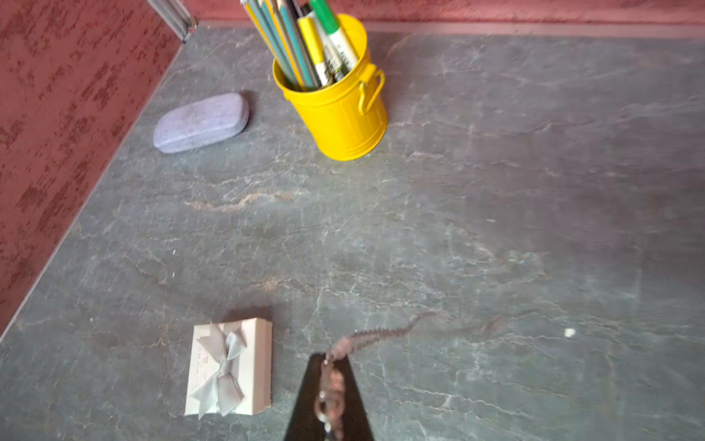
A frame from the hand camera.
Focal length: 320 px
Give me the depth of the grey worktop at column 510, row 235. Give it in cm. 30.2 cm
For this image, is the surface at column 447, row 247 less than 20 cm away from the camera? No
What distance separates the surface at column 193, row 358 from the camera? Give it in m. 0.308 m
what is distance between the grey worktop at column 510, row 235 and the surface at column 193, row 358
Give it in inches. 12.6 in
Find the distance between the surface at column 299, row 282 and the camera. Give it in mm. 342 mm
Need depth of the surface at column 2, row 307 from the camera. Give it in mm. 491 mm
